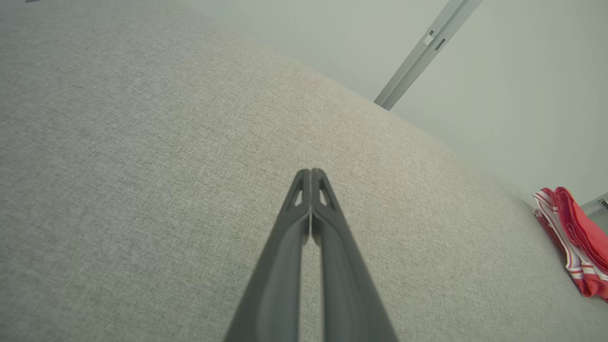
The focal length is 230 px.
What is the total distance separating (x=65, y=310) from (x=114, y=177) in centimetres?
8.0

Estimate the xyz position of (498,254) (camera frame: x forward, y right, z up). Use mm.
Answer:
(279, 242, -112)

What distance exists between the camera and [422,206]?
0.272m

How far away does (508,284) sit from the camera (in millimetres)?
253

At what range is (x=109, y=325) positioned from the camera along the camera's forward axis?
0.114 metres

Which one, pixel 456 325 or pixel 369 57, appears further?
pixel 369 57

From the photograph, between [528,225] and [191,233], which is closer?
[191,233]

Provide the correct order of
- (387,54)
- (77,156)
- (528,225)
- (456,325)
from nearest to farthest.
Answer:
(77,156) < (456,325) < (528,225) < (387,54)

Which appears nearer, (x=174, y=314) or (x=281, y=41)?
(x=174, y=314)

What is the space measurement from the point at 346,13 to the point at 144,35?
533 millimetres

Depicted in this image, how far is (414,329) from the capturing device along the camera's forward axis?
17.8 centimetres

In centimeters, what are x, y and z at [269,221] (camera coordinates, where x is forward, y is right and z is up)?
(18.0, -2.7, -4.5)

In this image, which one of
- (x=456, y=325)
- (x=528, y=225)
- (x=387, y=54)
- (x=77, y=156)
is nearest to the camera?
(x=77, y=156)

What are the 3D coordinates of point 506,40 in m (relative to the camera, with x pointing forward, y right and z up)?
(0.607, 0.556, 0.343)

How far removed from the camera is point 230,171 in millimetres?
192

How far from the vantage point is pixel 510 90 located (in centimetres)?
68.8

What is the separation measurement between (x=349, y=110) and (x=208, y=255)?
0.284 meters

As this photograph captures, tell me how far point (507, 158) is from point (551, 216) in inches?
21.83

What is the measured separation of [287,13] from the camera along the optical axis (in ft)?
2.086

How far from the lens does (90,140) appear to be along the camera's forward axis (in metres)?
0.160

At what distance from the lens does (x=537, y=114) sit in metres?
0.720

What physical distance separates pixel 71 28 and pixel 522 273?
0.593 m

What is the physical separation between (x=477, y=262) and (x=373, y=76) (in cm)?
60.8
